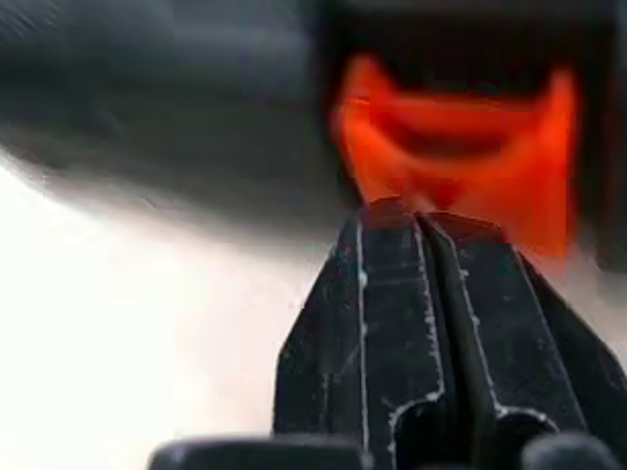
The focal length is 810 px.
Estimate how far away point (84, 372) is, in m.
0.15
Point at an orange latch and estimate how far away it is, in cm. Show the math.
Pixel: (476, 158)
Edges: (341, 149), (572, 164)
Span in pixels = sqrt((572 - 341)^2 + (164 - 149)^2) = 231 px
Physical span ≈ 2.9 cm
Depth = focal length * physical span / span in pixels = 810 * 2.9 / 231 = 10.2 cm
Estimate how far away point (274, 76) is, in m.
0.10
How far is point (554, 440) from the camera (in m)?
0.06
